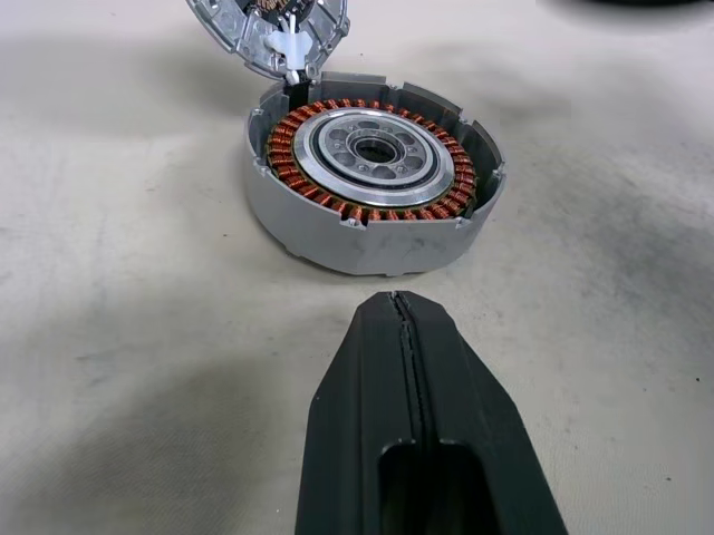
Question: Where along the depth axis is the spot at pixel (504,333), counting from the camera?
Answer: 14.3 cm

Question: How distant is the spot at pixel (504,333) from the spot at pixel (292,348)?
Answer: 6.9 cm

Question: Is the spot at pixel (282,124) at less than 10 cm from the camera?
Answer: no

